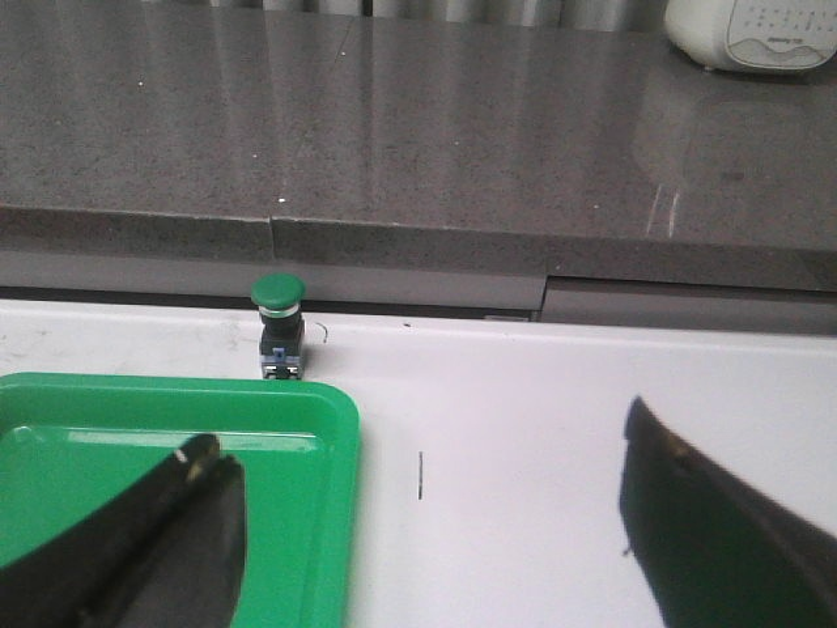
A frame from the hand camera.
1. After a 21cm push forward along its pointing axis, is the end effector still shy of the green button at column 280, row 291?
Yep.
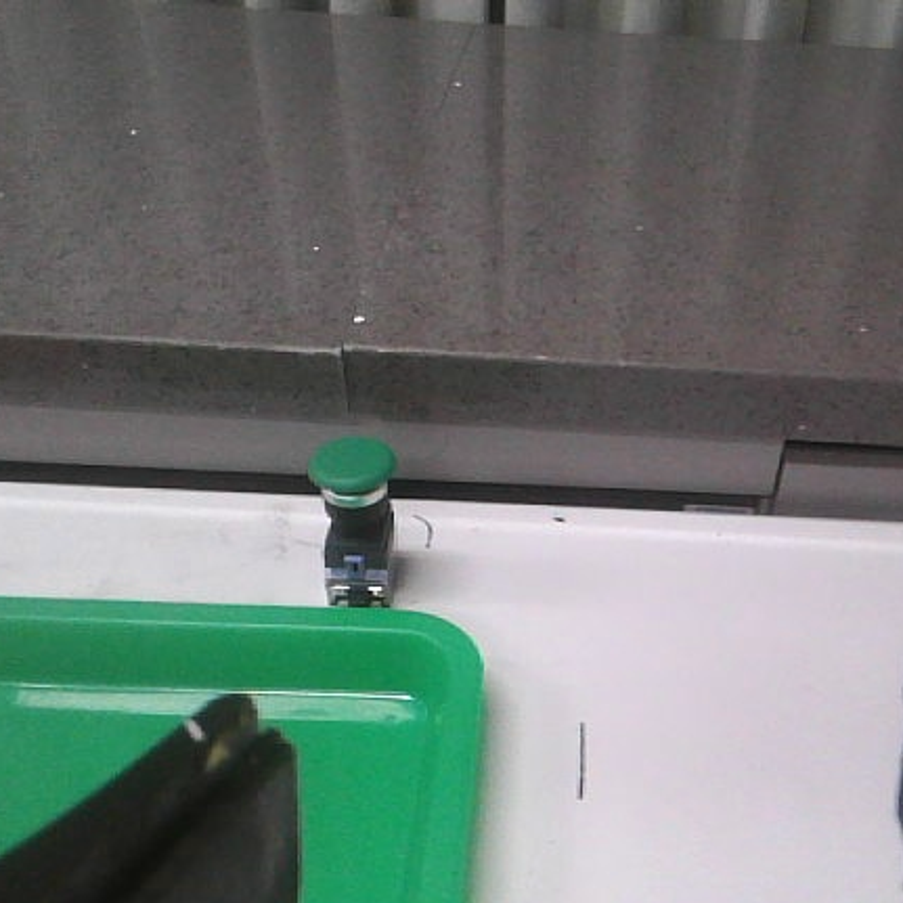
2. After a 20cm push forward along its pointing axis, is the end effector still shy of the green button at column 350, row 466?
Yep.
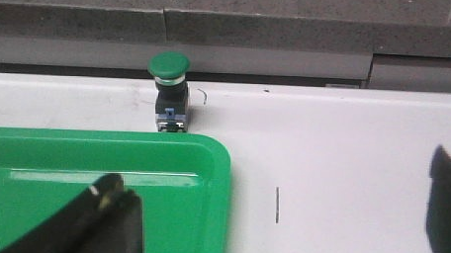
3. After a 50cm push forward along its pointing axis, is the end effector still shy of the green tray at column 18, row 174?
Nope.
